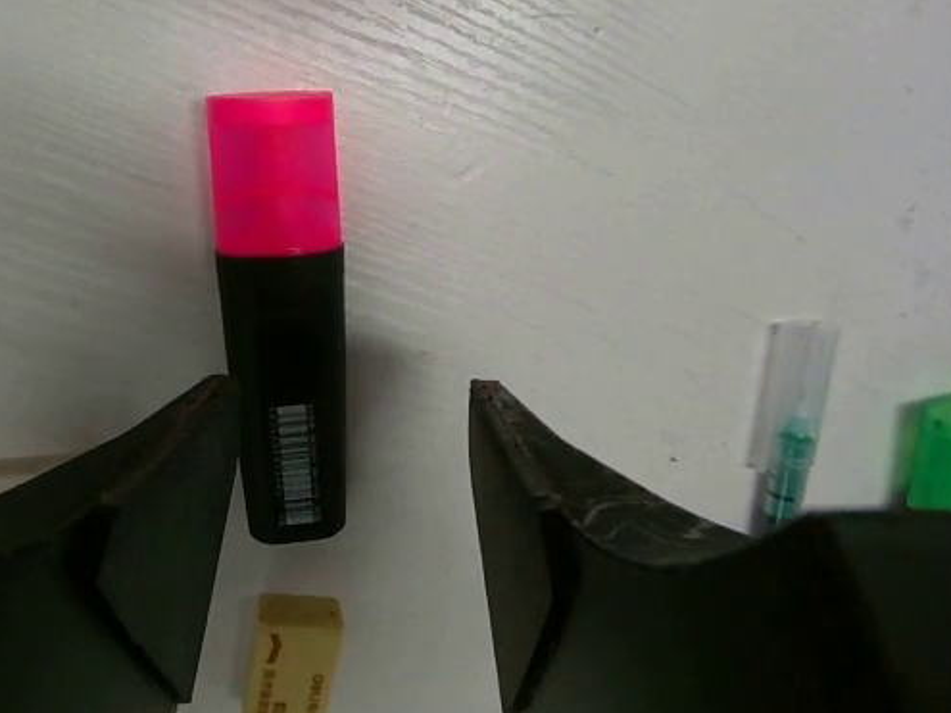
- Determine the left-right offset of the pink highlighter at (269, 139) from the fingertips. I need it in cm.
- left by 1.6 centimeters
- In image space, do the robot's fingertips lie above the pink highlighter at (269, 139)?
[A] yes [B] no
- B
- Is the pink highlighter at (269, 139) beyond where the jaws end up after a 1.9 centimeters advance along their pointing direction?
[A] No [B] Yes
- B
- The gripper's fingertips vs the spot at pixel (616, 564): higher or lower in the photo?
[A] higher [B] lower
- A
